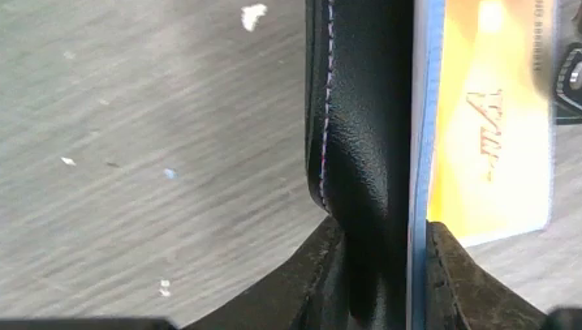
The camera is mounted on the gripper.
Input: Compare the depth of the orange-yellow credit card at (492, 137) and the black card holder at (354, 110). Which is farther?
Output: The orange-yellow credit card.
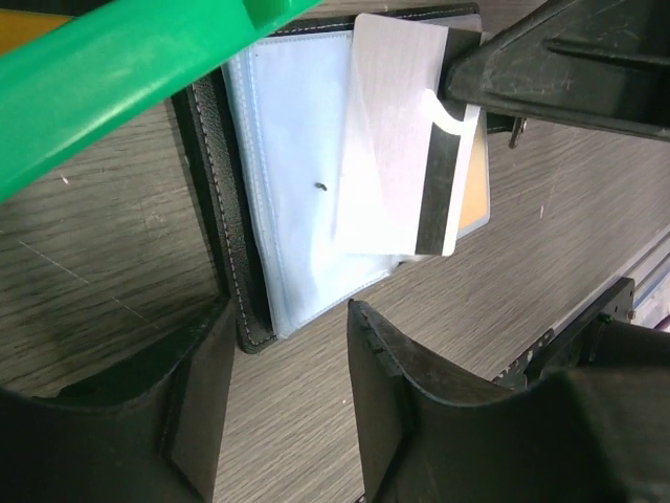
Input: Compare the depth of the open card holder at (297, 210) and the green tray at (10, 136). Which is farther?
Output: The open card holder.
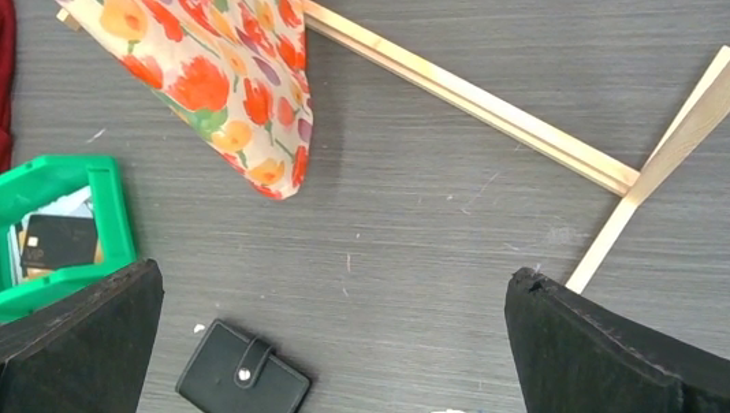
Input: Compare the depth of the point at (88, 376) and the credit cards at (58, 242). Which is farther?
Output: The credit cards at (58, 242).
